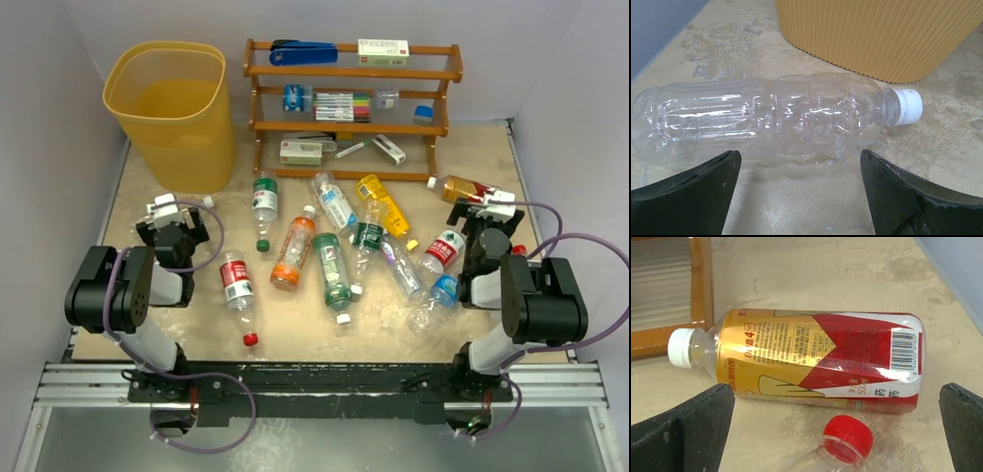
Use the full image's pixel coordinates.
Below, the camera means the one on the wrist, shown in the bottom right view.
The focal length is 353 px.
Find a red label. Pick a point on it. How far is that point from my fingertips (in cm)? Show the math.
Where the fingertips would meet: pixel (835, 391), depth ≈ 15.0 cm
Red label: pixel (858, 345), depth ≈ 22.8 cm
Forward = object depth - fingertip depth = 22.8 - 15.0 = 7.8 cm
Right of the fingertips ≈ 1.4 cm
Down from the fingertips ≈ -2.1 cm
Total distance = sqrt(forward^2 + right^2 + down^2) = sqrt(7.8^2 + 1.4^2 + (-2.1)^2) = 8.2 cm
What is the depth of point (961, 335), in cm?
33.0
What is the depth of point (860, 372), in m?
0.225
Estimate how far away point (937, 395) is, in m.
0.285
